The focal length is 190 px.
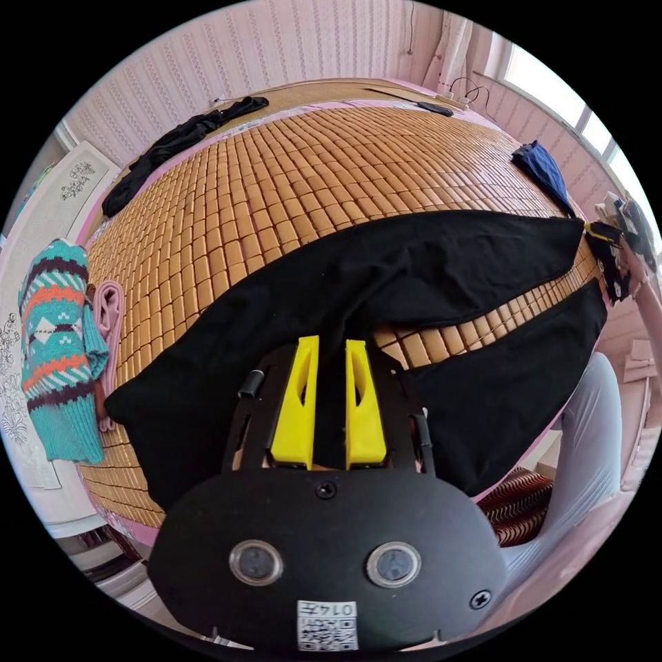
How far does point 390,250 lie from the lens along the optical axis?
23.7 centimetres

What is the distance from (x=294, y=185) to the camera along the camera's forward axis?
28.4 centimetres

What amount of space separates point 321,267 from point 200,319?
17.4cm

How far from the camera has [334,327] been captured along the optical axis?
209 millimetres

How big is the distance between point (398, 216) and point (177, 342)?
376mm

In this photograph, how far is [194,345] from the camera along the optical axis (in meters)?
0.21

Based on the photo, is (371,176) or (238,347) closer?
(238,347)

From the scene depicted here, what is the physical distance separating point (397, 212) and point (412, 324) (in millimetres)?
195

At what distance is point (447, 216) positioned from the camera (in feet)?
0.84

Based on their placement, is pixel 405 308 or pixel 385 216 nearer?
pixel 405 308

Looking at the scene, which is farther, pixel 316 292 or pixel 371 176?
pixel 371 176

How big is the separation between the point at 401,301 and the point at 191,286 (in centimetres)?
30.2

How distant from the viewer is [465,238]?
24.1cm

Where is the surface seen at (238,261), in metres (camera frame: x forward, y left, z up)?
(0.251, 0.138, 0.110)

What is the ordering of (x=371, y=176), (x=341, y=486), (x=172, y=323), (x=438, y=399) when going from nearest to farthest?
(x=341, y=486)
(x=438, y=399)
(x=172, y=323)
(x=371, y=176)

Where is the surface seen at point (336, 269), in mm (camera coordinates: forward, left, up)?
(231, -4, 83)

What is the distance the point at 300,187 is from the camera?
0.928 feet

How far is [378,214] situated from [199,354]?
12.80 inches

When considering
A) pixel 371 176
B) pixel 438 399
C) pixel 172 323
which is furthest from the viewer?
pixel 371 176

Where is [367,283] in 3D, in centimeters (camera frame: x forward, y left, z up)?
(22.4, -4.1, 6.3)

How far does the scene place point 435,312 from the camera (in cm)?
21.5

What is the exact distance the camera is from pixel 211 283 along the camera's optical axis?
0.25 metres

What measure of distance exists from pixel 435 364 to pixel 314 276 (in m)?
0.18
